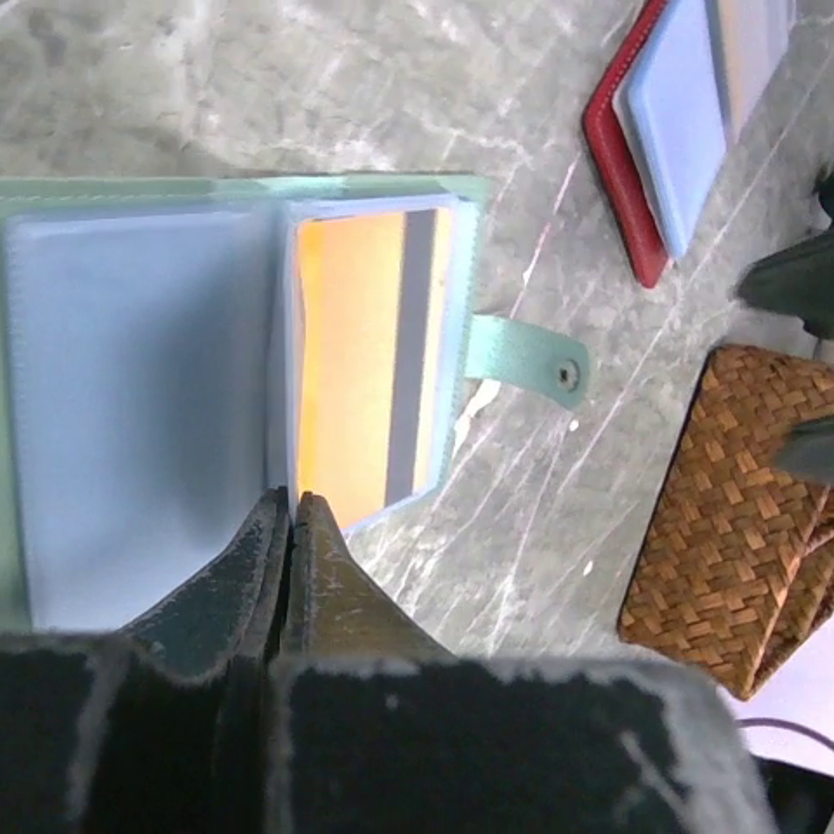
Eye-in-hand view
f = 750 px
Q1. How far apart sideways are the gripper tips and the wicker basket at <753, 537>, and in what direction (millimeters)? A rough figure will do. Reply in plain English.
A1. The sideways correction needed to align the end effector with the wicker basket at <753, 537> is 236 millimetres right.

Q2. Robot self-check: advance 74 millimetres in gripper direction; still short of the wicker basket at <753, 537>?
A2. yes

